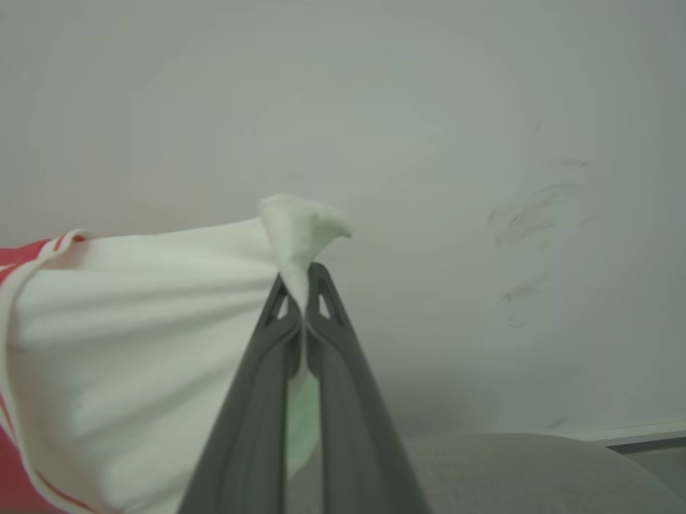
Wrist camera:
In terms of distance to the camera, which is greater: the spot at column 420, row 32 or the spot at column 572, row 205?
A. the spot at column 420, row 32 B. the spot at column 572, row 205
B.
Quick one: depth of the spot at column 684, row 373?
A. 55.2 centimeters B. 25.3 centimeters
A.
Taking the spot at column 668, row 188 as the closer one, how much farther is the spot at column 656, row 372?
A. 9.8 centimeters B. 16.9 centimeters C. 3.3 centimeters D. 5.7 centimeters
B.
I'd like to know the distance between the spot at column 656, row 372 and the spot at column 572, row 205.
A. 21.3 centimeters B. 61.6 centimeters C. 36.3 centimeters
C.
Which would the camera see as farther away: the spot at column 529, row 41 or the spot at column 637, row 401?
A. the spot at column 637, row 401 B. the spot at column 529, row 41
A.
